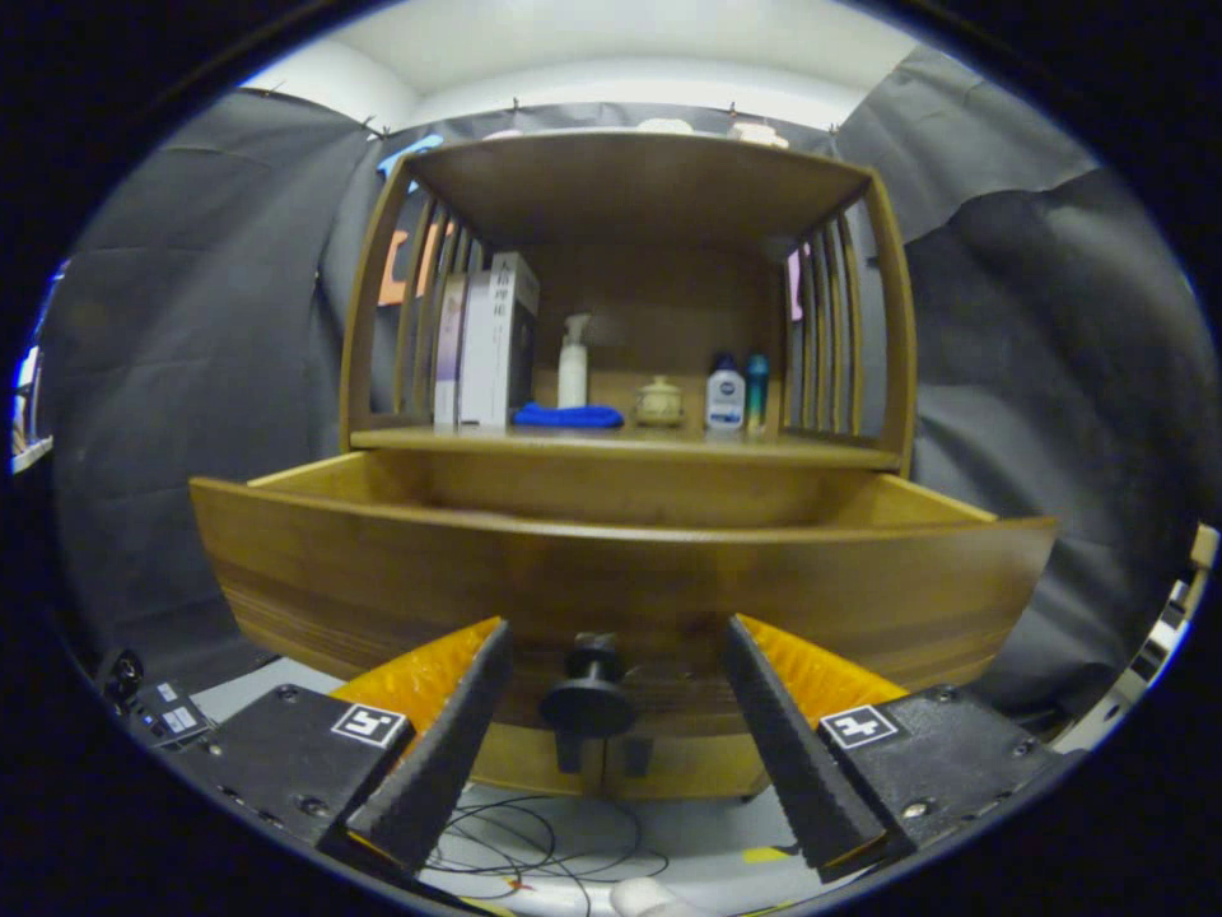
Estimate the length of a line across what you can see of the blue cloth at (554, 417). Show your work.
Actual span ≈ 14.4 cm
Edge pixels: (514, 416), (624, 420)
Span in pixels = √((624 − 514)² + (420 − 416)²) = 110 px
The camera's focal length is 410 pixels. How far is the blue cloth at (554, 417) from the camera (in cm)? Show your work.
Distance from the camera = focal length × actual span ÷ span in pixels = 410 × 14.4 ÷ 110 = 53.7 cm
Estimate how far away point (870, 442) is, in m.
0.38
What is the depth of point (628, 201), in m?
0.46
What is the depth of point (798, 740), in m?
0.06
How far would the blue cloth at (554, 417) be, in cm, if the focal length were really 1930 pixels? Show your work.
Distance from the camera = focal length × actual span ÷ span in pixels = 1930 × 14.4 ÷ 110 = 252.7 cm
